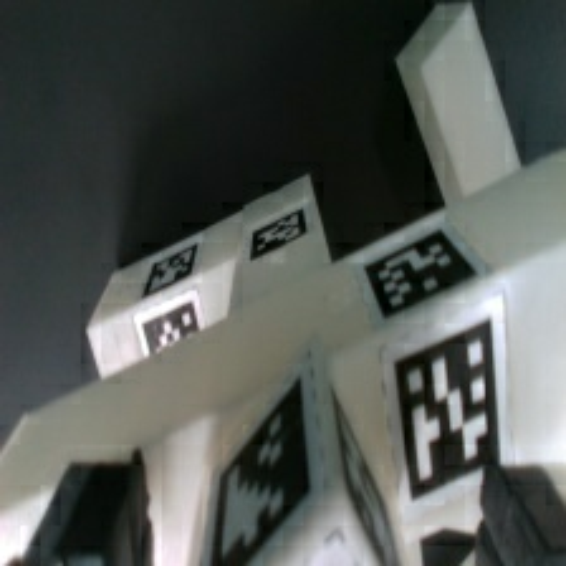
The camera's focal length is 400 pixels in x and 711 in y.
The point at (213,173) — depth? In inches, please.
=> The camera is 6.7 in from the point at (213,173).
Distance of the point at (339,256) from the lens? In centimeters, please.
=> Looks like 18.0 cm.
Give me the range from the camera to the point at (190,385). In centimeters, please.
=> Estimated at 9.2 cm.
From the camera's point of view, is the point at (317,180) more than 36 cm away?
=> no
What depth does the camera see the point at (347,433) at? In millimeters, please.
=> I'd say 74 mm.
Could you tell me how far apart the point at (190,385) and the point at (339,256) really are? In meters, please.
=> ~0.102 m
